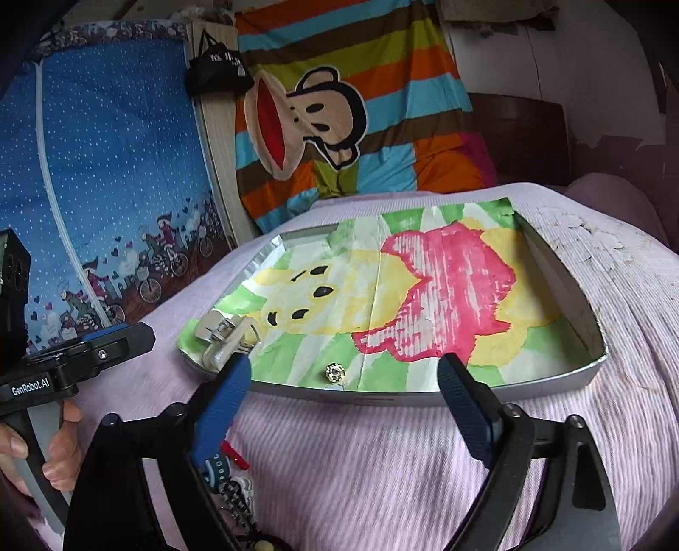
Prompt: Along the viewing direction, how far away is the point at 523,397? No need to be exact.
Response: It's about 0.13 m away.

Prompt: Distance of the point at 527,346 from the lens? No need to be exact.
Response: Its depth is about 0.16 m.

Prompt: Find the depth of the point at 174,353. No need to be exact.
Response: 0.23 m, roughly.

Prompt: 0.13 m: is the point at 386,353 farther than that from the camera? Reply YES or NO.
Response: YES.

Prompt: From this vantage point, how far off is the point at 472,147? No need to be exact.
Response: I'd estimate 1.06 m.

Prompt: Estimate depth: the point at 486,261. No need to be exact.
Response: About 0.26 m.

